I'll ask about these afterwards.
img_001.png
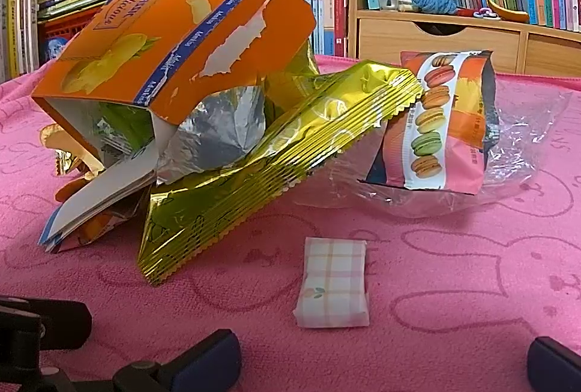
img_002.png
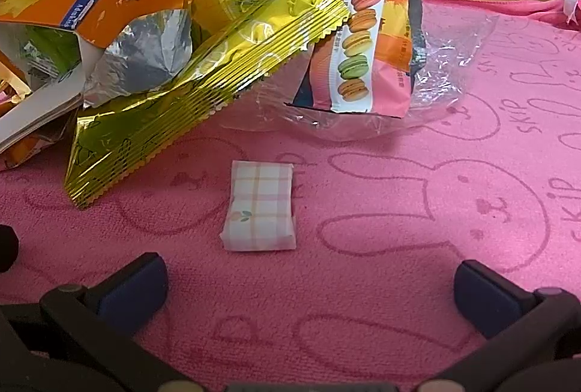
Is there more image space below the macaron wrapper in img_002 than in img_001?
yes
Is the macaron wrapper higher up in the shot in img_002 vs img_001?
yes
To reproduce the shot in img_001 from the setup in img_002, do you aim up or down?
up
